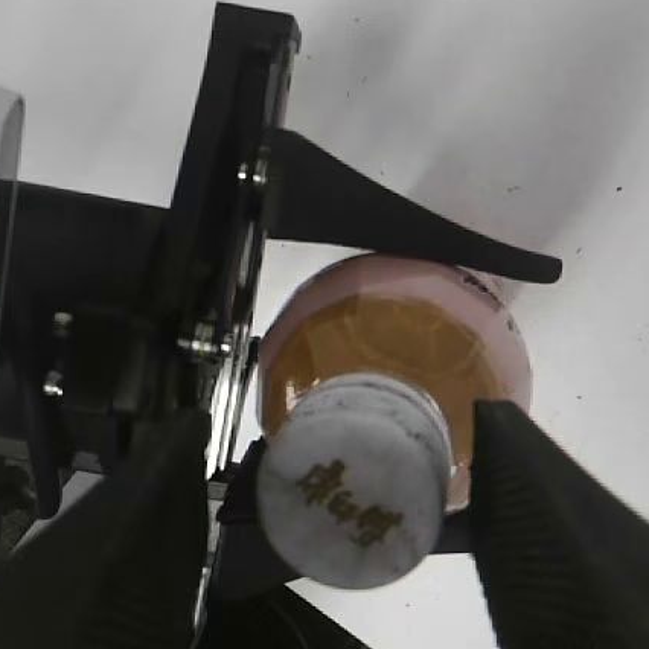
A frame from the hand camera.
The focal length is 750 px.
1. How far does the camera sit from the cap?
~4.2 in.
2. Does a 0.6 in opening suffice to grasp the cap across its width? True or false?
False.
